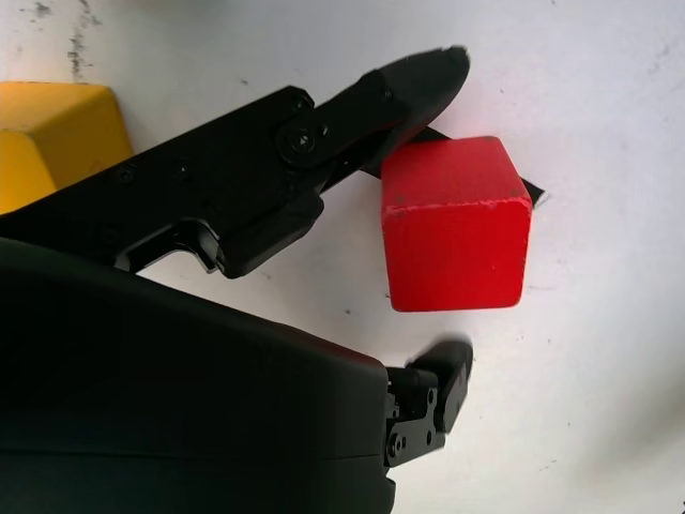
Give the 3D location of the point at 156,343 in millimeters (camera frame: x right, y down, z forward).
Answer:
(-25, 11, 55)

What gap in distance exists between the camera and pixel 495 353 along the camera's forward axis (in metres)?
0.25

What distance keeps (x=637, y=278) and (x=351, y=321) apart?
14.9 centimetres

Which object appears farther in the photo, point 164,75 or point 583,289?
point 583,289

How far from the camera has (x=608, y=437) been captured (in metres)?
0.29

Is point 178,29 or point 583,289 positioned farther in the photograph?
point 583,289

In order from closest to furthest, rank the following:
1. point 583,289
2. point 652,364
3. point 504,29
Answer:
point 504,29, point 583,289, point 652,364

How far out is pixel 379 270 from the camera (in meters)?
0.22

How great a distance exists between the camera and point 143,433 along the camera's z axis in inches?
2.08

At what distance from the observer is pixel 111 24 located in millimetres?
150

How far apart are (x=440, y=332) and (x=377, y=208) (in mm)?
91

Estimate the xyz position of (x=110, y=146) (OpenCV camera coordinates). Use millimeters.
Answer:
(-94, -44, 163)

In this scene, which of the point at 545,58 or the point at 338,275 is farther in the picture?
the point at 338,275

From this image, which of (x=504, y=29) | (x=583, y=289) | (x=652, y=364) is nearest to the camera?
(x=504, y=29)

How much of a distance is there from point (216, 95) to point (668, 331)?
256 mm

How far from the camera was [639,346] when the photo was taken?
9.28 inches

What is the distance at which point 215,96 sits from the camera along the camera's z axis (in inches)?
6.45

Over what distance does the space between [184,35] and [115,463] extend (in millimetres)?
148

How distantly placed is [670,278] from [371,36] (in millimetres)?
184

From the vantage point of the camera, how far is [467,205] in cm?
12.8

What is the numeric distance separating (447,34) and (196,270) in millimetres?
163

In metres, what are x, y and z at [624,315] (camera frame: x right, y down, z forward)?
(0.145, 0.030, 0.222)

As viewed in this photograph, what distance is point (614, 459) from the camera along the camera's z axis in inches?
12.20
